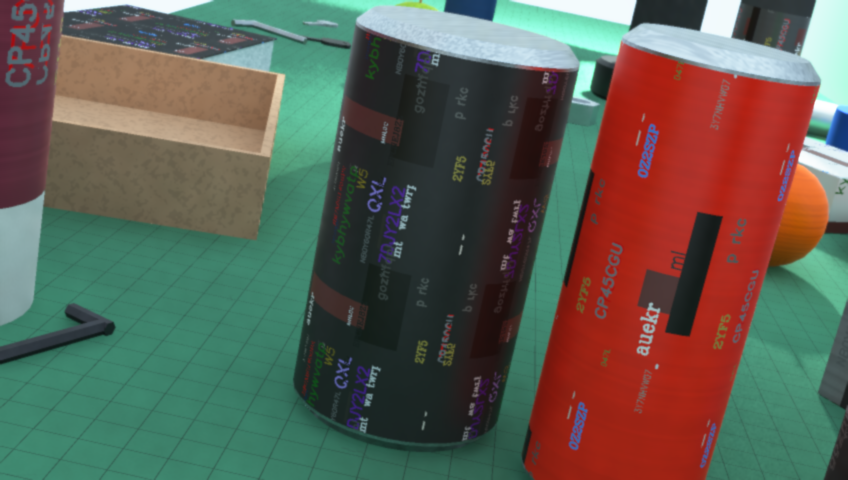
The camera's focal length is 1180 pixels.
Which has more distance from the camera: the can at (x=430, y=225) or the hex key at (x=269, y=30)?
hex key
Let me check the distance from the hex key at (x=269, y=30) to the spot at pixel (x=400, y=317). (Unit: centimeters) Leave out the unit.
80.8
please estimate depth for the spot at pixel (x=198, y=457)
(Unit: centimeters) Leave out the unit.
32.2
